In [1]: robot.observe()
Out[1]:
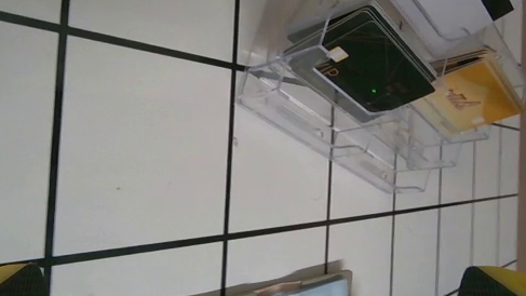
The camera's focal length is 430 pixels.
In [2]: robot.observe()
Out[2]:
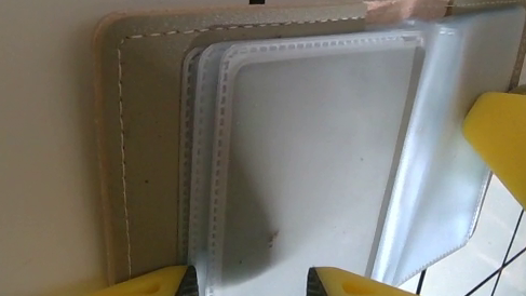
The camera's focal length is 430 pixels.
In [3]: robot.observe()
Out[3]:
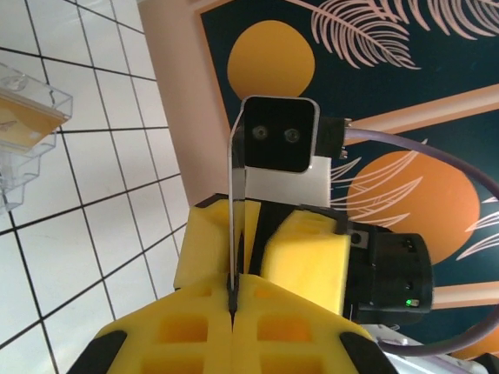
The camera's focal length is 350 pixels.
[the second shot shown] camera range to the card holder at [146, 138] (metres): 0.073
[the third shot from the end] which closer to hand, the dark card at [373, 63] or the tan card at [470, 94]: dark card
